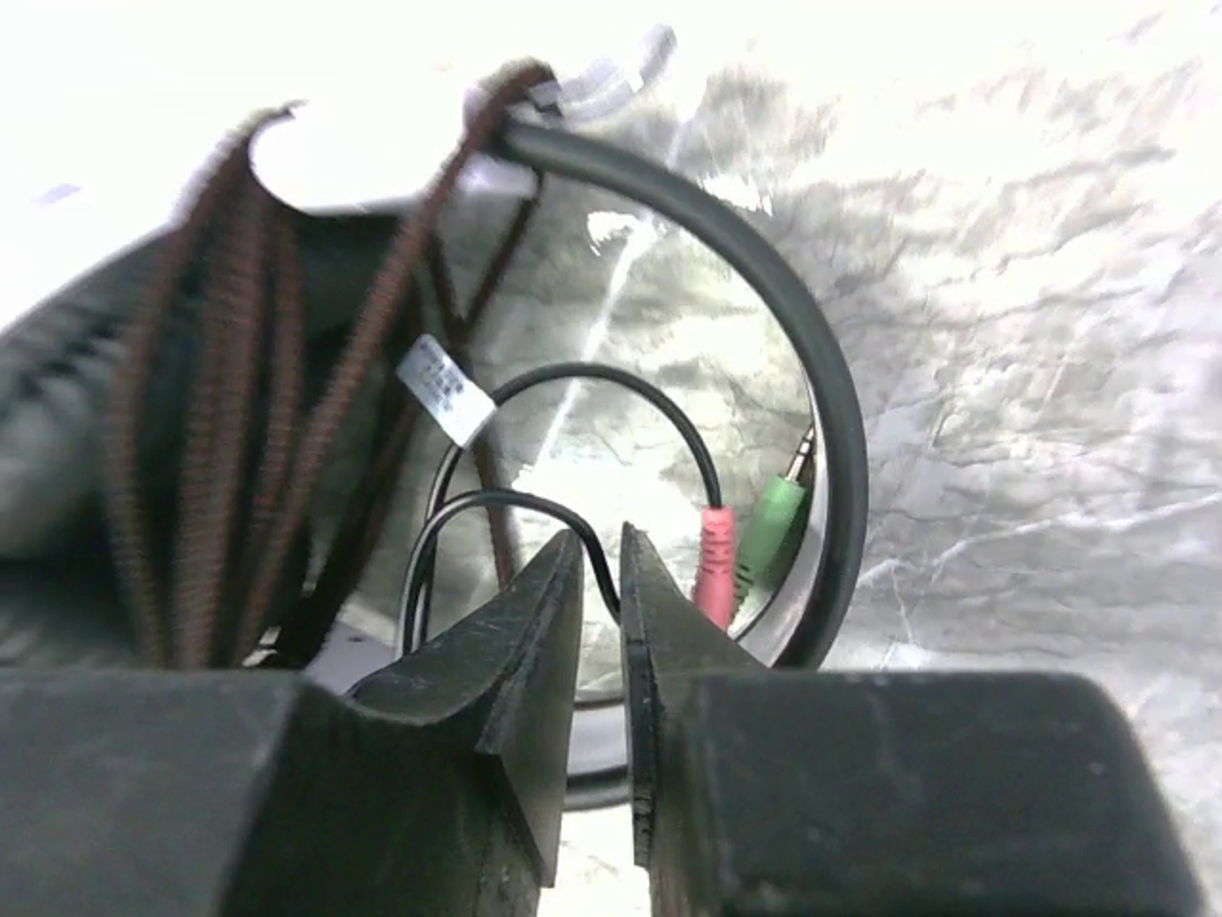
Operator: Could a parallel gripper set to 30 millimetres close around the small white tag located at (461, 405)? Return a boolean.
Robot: true
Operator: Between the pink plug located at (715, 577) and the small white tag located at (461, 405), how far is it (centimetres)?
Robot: The Euclidean distance from the small white tag located at (461, 405) to the pink plug located at (715, 577) measures 6.9 centimetres.
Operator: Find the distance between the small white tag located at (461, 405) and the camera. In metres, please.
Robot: The depth of the small white tag located at (461, 405) is 0.171 metres.
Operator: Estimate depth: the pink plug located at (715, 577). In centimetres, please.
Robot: Along the camera's viewing axis, the pink plug located at (715, 577) is 16.0 centimetres out.
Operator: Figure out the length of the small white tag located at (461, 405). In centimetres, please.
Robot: The longest visible dimension of the small white tag located at (461, 405) is 2.6 centimetres.
